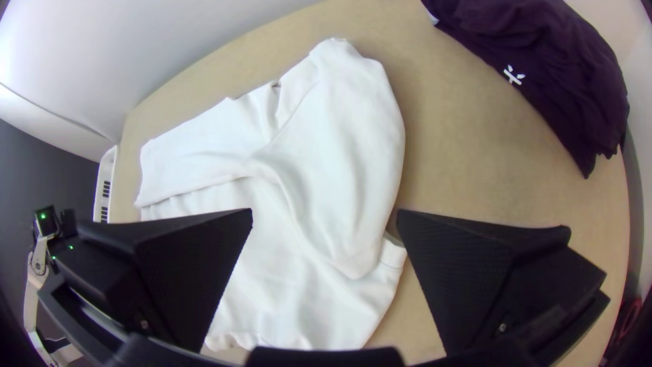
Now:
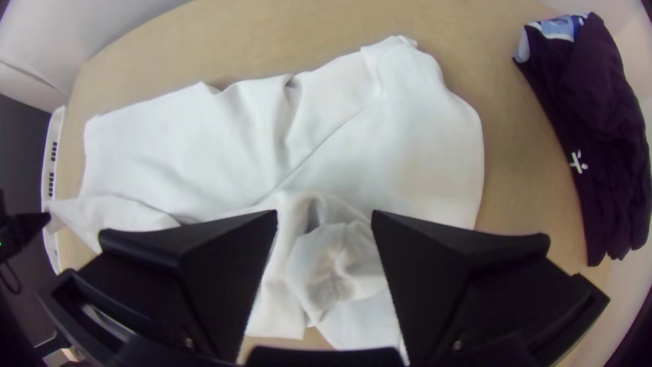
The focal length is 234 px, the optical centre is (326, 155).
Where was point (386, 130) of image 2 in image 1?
[322, 89]
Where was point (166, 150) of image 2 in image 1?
[205, 144]
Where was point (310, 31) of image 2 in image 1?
[288, 54]
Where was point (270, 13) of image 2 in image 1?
[264, 49]
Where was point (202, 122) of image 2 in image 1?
[228, 120]
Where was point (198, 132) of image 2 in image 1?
[226, 126]
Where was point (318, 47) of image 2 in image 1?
[294, 62]
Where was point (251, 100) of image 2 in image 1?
[255, 99]
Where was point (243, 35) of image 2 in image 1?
[250, 66]
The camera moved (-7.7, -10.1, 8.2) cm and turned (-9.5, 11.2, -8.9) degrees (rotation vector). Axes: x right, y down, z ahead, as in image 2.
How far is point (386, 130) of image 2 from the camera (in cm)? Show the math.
Same point in image 1: (322, 89)
Lens distortion: small
Without the rotation = (322, 89) rotated by (9.5, -11.2, 8.9) degrees = (288, 39)
Parallax in x = 288 − 386 = -98 px
Pixels from centre = 288 − 326 = -38 px
Depth = (focal length × move right − pixels from centre × move ahead) ÷ parallax = (234 × (-7.7) − (-38) × 8.2) ÷ (-98) = (-1801.8 − (-311.6)) ÷ (-98) = -1490.2 ÷ (-98) = 15.2 cm
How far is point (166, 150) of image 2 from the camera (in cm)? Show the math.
Same point in image 1: (205, 144)
Lens distortion: too large to triangulate
Depth ≈ 20.9 cm
